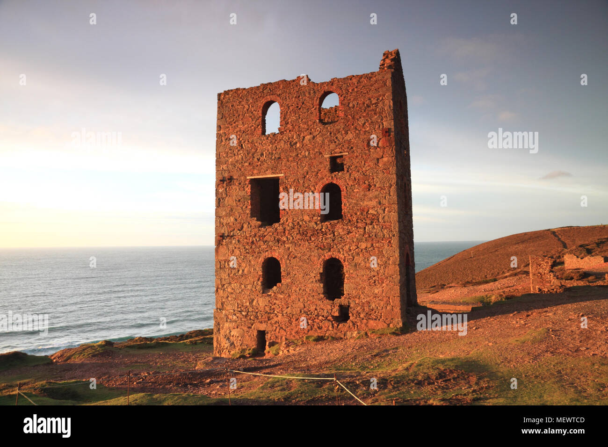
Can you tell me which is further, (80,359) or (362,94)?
(80,359)

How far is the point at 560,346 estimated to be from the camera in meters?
9.88

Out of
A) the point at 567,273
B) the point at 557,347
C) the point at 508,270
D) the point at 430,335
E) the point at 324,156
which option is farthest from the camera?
the point at 508,270

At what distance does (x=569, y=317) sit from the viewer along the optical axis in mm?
12508

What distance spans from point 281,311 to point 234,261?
3.04 m

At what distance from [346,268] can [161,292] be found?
6301cm

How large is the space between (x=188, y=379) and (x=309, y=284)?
579cm

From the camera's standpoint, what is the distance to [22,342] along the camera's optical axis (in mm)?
37562

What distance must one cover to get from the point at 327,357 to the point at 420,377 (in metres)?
3.79

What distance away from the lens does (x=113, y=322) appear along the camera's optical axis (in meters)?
45.7

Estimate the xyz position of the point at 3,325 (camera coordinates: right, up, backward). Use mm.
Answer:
(-36766, -12466, -45281)

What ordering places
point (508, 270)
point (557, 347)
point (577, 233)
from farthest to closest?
point (577, 233)
point (508, 270)
point (557, 347)

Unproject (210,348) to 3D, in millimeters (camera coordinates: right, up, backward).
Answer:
(-4929, -6576, -19422)

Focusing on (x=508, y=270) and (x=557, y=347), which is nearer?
(x=557, y=347)

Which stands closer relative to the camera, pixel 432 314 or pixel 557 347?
pixel 557 347

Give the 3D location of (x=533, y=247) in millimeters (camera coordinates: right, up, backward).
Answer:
(32497, -3346, -52344)

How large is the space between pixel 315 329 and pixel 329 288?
8.23 ft

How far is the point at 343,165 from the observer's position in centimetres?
1518

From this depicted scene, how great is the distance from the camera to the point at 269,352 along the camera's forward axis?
48.4 feet

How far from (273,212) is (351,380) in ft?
34.6

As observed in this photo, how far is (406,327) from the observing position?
1370 centimetres

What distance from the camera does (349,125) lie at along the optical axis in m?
14.9

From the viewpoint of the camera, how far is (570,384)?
24.7 ft
